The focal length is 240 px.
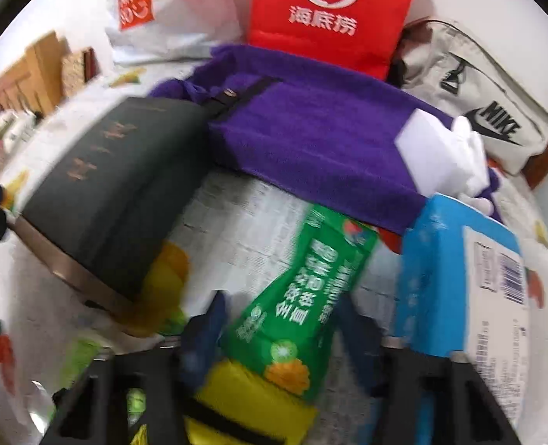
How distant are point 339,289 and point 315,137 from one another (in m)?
0.139

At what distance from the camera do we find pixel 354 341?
82 millimetres

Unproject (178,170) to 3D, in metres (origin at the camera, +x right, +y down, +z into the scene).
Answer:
(-0.054, -0.030, 0.126)

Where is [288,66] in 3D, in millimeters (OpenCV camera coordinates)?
(18, -206, 267)

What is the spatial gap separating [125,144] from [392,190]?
15.9 cm

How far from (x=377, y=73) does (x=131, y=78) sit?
1.246ft

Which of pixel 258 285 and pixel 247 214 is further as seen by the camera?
pixel 247 214

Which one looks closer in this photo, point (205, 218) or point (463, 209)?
point (463, 209)

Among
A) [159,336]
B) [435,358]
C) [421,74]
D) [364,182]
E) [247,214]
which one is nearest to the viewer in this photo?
[435,358]

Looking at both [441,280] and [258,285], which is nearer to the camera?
[441,280]

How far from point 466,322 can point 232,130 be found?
17.1 cm

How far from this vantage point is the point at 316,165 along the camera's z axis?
142mm

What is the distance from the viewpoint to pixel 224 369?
94mm

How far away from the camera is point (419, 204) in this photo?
0.139 meters

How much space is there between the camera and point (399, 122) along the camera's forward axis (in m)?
0.254

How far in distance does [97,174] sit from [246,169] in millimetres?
100

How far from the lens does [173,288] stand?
0.425 feet

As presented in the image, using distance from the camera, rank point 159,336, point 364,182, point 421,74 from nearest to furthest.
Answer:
point 159,336 < point 364,182 < point 421,74

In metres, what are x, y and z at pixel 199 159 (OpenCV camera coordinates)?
(-0.048, -0.041, 0.146)

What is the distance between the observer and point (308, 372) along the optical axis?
0.105m

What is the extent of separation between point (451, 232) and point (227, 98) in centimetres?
23.3

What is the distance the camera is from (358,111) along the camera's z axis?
253 mm

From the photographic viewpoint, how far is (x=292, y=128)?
212 mm
